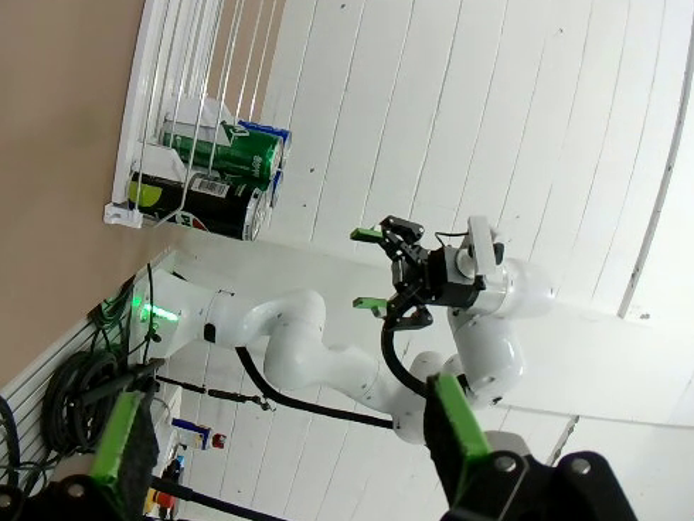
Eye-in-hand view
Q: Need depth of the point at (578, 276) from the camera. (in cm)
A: Approximately 222.6 cm.
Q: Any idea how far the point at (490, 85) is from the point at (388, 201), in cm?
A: approx 65.6 cm
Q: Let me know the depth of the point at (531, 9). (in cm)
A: Depth: 190.3 cm.
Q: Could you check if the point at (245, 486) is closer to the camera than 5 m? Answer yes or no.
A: yes
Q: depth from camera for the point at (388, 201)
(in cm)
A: 213.9 cm from the camera.
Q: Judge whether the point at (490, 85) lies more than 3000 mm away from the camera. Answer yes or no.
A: no
